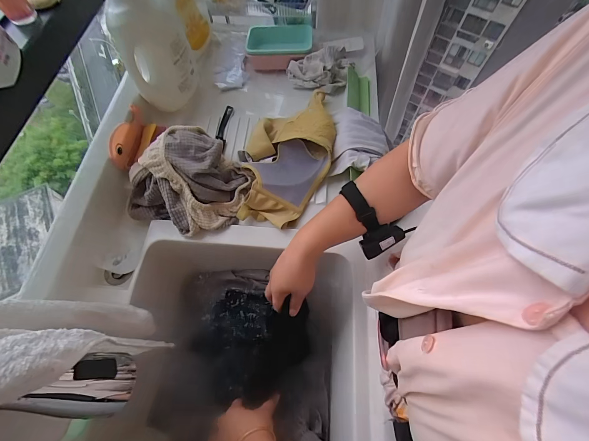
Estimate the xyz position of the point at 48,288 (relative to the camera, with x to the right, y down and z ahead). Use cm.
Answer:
(-45.2, 12.5, 51.7)

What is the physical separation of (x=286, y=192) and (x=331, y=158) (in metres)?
0.120

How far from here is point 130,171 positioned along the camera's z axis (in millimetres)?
597

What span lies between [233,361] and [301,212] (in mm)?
350

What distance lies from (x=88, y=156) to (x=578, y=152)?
2.325 ft

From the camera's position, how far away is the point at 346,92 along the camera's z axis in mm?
742

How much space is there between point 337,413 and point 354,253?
304mm

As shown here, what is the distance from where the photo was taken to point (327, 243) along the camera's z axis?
0.448 m

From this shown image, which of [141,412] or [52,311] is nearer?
[52,311]

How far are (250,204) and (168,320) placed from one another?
12.55 inches

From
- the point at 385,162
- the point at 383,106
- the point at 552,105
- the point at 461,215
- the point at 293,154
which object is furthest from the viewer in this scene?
the point at 383,106

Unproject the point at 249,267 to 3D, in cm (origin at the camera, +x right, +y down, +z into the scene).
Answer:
(-10.5, 11.1, 65.6)

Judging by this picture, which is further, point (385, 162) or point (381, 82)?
point (381, 82)

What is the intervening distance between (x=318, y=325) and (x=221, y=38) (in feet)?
2.684

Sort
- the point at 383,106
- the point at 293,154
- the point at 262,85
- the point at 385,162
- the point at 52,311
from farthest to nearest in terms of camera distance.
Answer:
the point at 383,106
the point at 262,85
the point at 293,154
the point at 385,162
the point at 52,311

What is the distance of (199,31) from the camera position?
752 millimetres

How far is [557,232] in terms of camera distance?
152mm

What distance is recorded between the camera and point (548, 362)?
0.469 feet

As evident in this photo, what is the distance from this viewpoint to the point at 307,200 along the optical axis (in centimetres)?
59.3

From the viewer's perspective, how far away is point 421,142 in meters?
0.367

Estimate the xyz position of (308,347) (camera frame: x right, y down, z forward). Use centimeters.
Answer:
(2.9, 27.1, 60.0)

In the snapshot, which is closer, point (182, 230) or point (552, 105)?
point (552, 105)

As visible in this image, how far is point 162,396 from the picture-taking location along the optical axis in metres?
0.586
